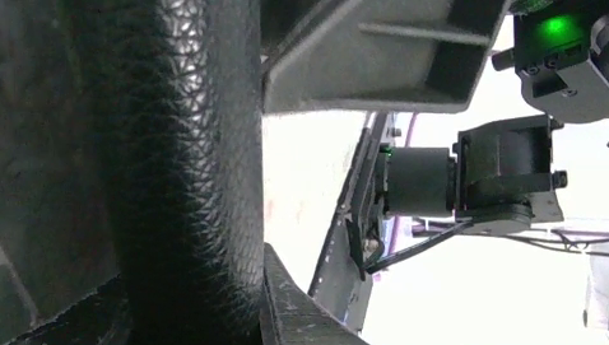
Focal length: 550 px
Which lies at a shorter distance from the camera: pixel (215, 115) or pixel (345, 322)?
Pixel (215, 115).
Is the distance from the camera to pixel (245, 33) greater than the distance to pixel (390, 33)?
No.
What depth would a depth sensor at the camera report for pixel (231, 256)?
~7.5 cm.
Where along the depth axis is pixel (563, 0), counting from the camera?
~27.2 cm.
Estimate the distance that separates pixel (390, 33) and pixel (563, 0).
~15.3 cm.
